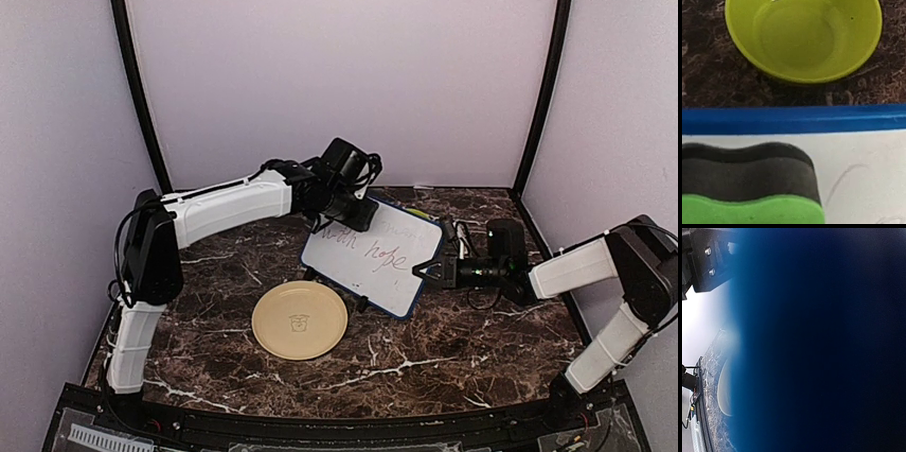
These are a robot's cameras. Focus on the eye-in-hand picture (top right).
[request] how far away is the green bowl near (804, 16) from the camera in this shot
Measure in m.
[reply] roughly 0.284m
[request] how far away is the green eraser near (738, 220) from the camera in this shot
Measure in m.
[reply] roughly 0.072m
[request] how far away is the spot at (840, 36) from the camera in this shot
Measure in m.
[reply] roughly 0.279m
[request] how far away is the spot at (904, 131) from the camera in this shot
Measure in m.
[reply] roughly 0.096m
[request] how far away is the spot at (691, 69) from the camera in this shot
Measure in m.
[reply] roughly 0.273m
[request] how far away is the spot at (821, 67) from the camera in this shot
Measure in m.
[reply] roughly 0.270m
